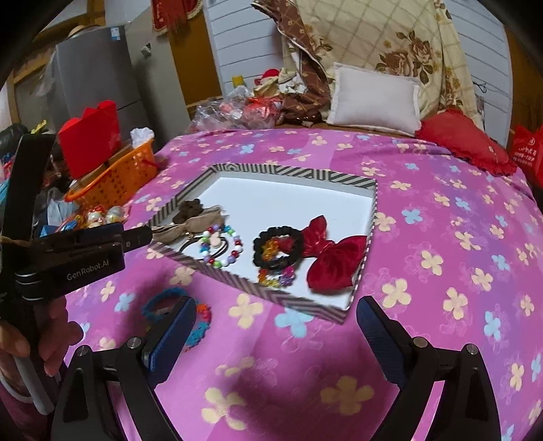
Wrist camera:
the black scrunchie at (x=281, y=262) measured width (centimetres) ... 6.1
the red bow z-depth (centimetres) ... 20.6
